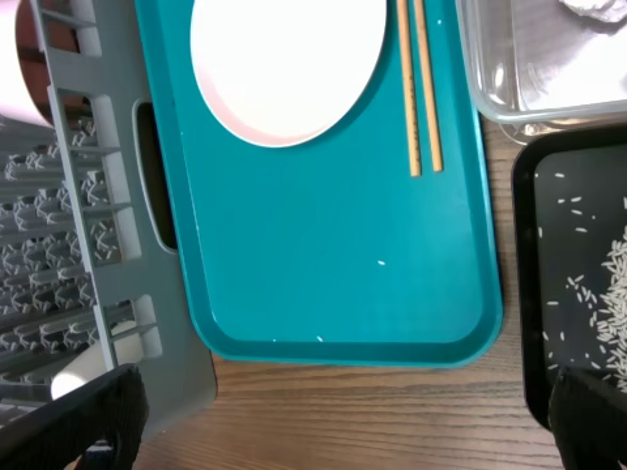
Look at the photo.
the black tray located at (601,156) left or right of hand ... right
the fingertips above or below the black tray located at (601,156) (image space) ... below
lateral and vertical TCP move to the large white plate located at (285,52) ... 5.3 cm to the left and 6.2 cm up
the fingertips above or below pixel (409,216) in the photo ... below
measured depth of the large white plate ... 35.5 cm
